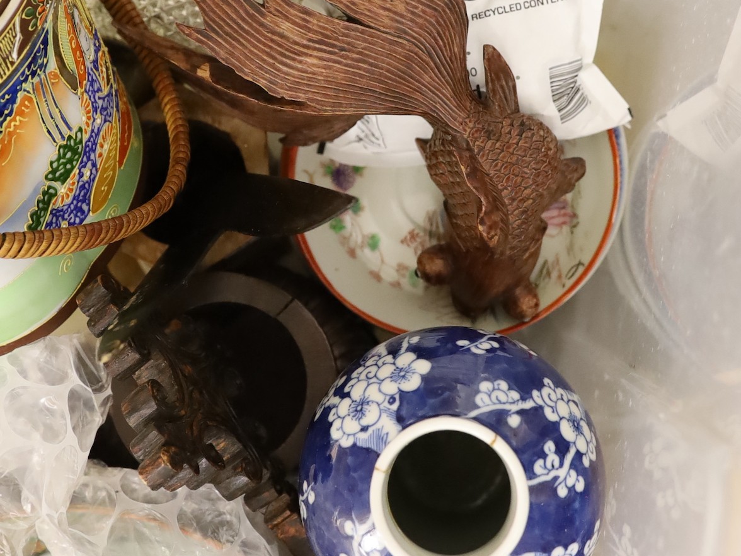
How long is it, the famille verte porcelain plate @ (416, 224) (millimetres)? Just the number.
147
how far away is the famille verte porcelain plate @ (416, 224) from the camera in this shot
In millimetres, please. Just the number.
506
